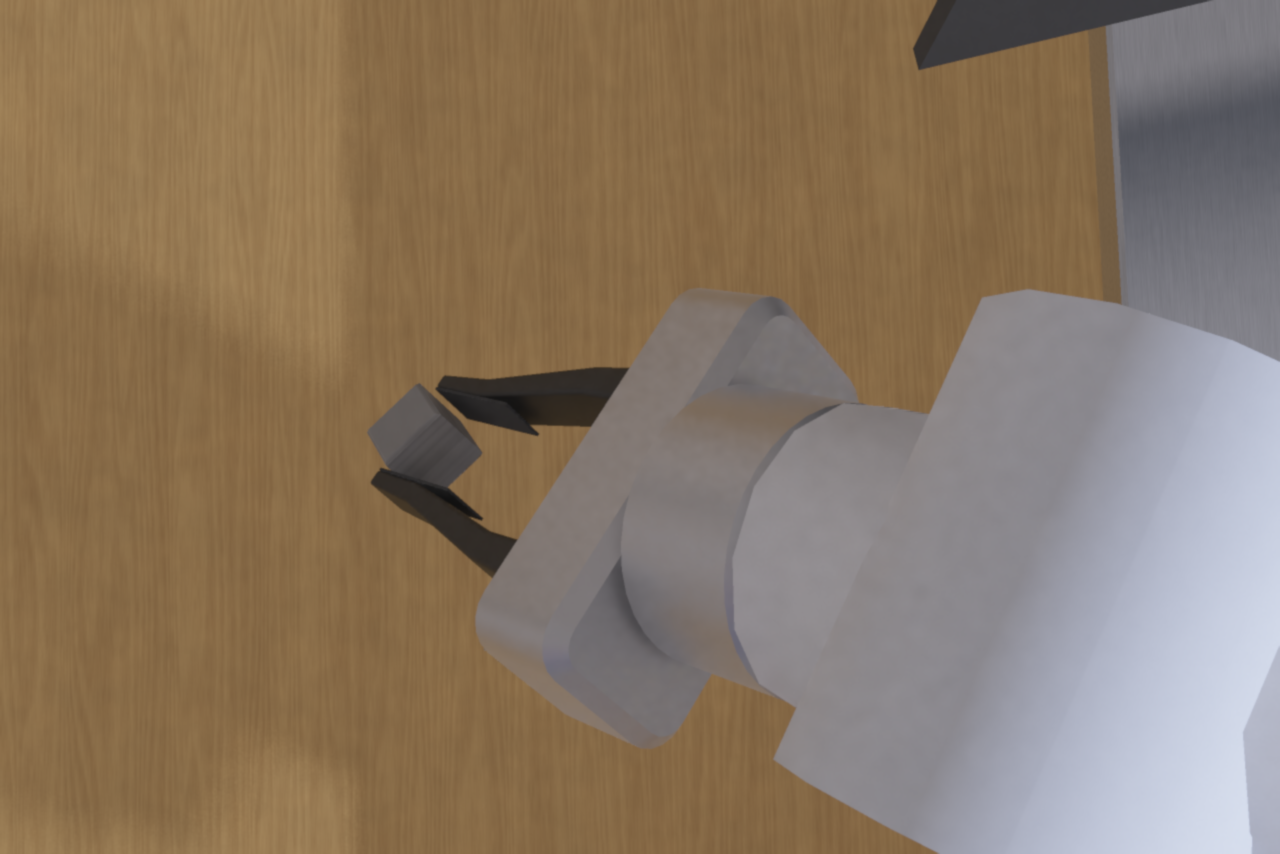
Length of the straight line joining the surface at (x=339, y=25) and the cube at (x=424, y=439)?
924 mm.
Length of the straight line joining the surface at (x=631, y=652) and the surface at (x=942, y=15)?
237 mm.
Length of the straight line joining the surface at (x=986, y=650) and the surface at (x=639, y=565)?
114 mm.
